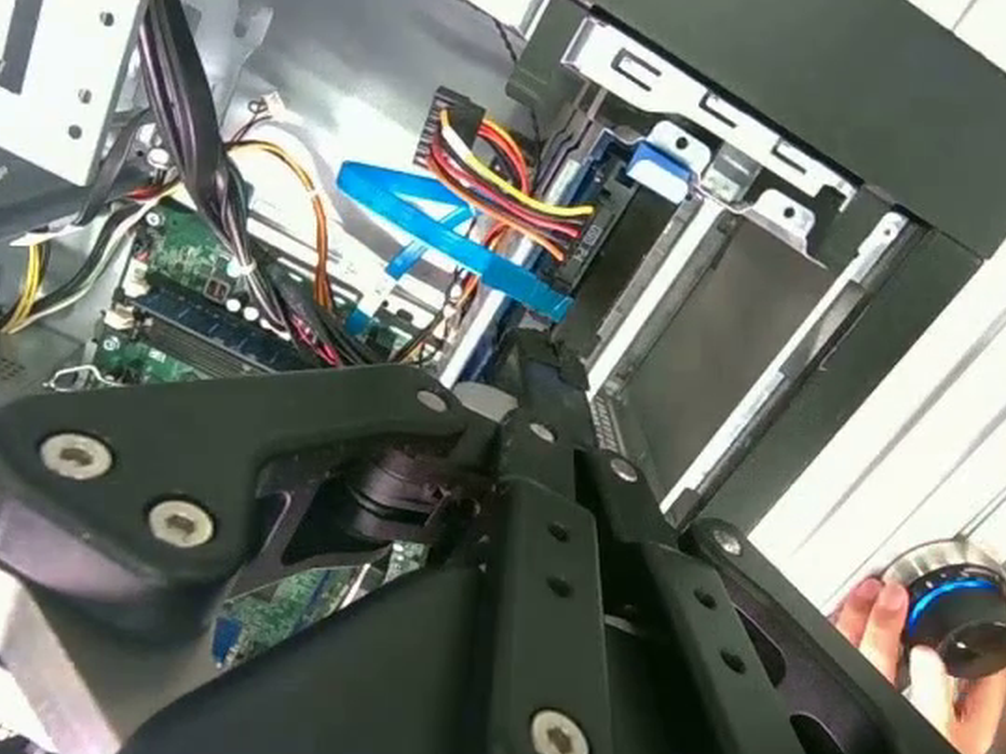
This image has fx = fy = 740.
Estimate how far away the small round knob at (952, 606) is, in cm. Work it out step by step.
Real span ~ 7.8 cm
Endpoints: (935, 539), (971, 678)
Span in the image = sqrt((971 - 935)**2 + (678 - 539)**2) = 144 px
Distance = focal length * real span / span in the image = 740 * 7.8 / 144 = 40.1 cm
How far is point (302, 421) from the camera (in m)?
0.09
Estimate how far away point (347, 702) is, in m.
0.07
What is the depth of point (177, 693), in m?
0.07
